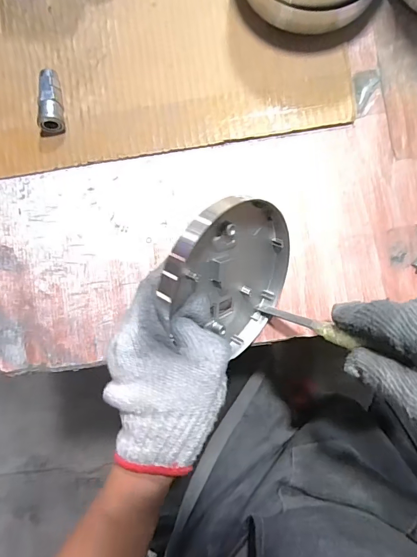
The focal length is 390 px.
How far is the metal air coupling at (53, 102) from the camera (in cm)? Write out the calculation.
Edge pixels: (46, 68), (52, 135)
Physical size ≈ 6.4 cm
Size in the image = √((52 − 46)² + (135 − 68)²) = 67 px
Depth = focal length × physical size / size in the image = 390 × 6.4 / 67 = 37.3 cm
